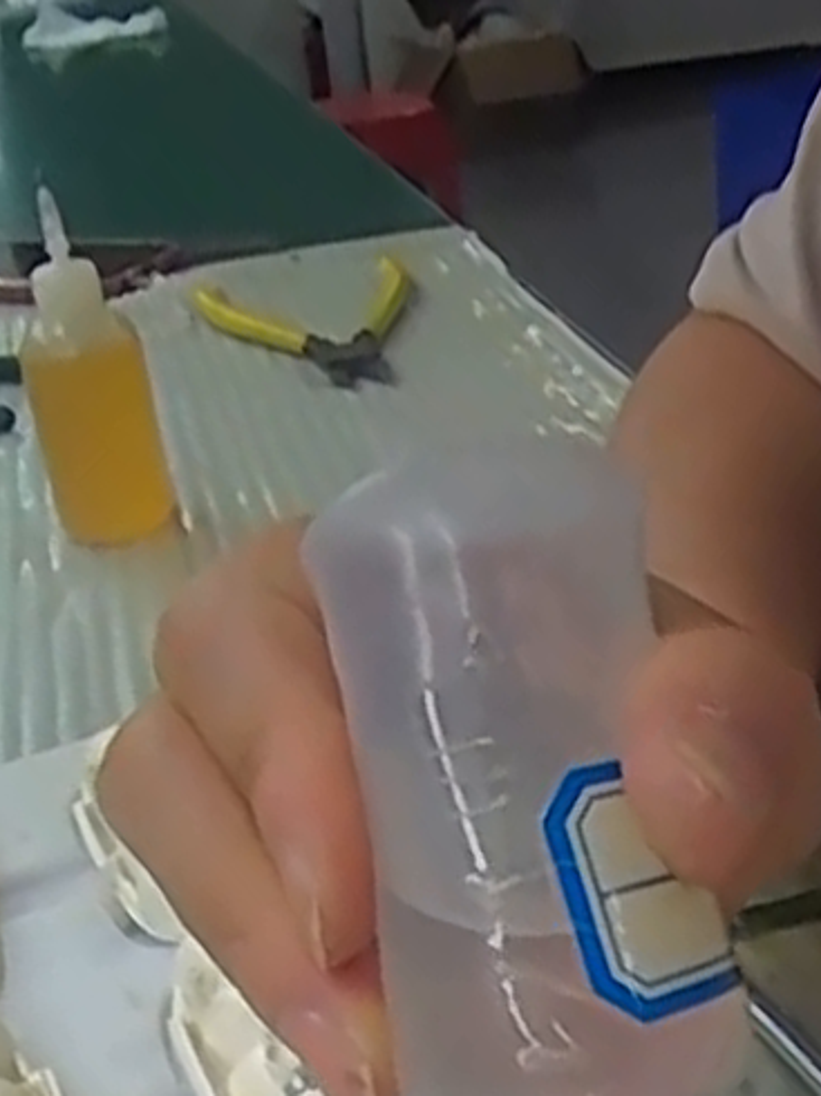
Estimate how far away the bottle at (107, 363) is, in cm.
47.7
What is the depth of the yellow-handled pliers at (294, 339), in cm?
66.3
